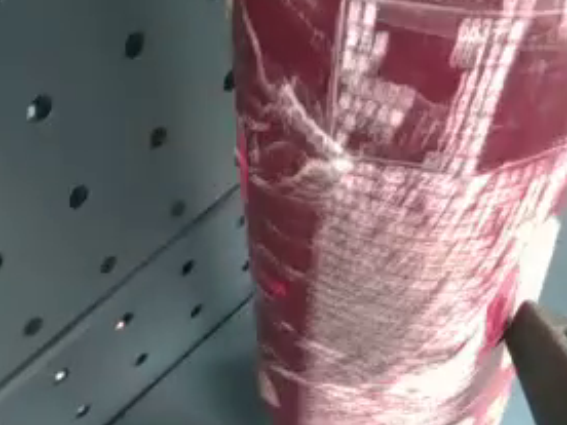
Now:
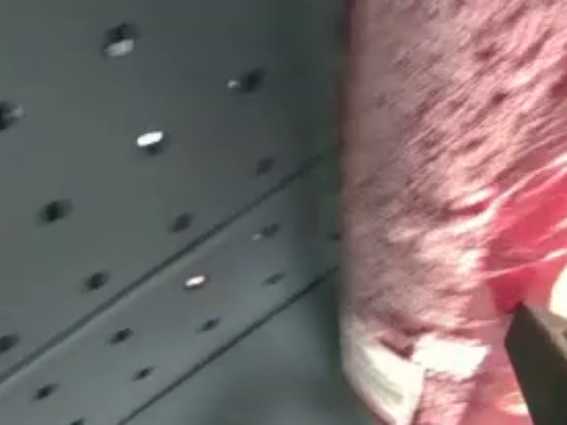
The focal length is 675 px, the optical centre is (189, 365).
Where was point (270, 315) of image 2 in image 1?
[195, 345]
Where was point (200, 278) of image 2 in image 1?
[123, 319]
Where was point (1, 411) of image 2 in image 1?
out of view
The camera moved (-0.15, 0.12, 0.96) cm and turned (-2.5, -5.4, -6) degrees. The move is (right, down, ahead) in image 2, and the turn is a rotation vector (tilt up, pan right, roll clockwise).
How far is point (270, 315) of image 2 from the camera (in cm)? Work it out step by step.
Same point in image 1: (195, 345)
Lens distortion: small
With the camera's turn undone = (195, 345) rotated by (2.5, 5.4, 6) degrees = (262, 319)
Shift in x = 262 - 270 = -8 px, too small to triangulate
Depth by eye ≈ 21.5 cm
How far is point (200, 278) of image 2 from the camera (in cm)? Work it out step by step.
Same point in image 1: (123, 319)
Lens distortion: small
With the camera's turn undone = (123, 319) rotated by (2.5, 5.4, 6) degrees = (193, 286)
Shift in y = 286 - 278 = 8 px, too small to triangulate
Depth by eye ≈ 18.2 cm
